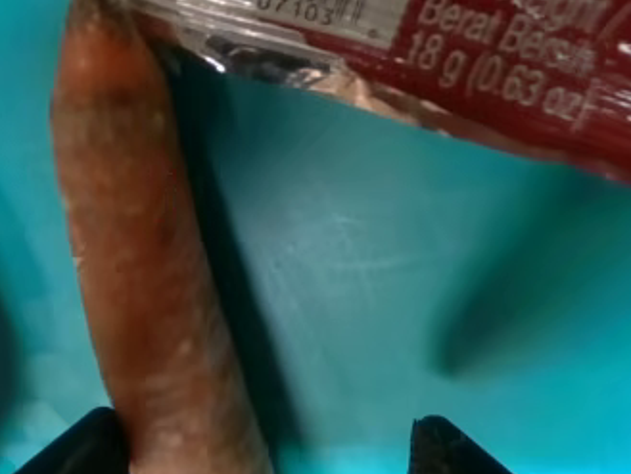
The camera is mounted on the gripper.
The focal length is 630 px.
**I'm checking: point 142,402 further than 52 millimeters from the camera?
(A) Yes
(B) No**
(A)

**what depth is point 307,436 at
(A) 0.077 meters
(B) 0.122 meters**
(B)

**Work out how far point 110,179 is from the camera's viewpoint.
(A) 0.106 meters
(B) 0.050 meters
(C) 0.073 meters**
(C)

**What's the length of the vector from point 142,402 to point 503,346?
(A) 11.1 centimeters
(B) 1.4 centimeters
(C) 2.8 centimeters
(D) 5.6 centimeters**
(D)

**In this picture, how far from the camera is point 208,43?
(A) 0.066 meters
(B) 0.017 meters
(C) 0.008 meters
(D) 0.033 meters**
(A)

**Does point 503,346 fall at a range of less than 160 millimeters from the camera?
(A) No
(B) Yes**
(B)

